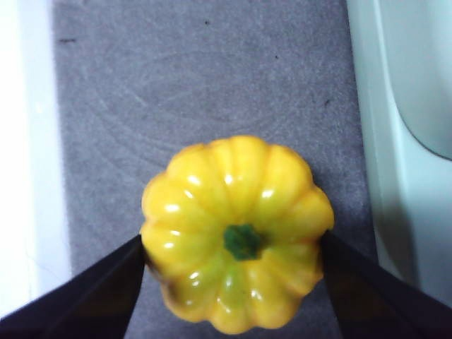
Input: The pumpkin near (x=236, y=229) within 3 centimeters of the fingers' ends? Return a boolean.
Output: true
